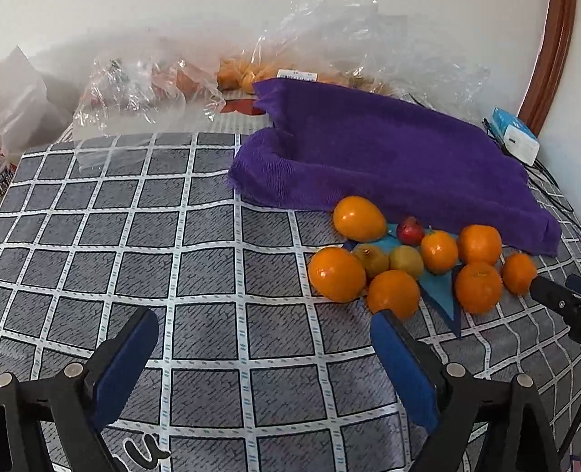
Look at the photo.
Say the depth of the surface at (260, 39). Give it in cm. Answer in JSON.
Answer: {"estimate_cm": 34.0}
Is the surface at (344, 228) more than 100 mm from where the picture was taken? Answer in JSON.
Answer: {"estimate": true}
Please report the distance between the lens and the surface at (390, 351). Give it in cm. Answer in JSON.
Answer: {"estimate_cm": 9.1}
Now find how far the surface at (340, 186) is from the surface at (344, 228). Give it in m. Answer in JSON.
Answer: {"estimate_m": 0.032}
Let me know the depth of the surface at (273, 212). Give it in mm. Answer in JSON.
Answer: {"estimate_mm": 213}
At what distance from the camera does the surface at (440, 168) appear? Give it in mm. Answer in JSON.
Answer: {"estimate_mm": 294}
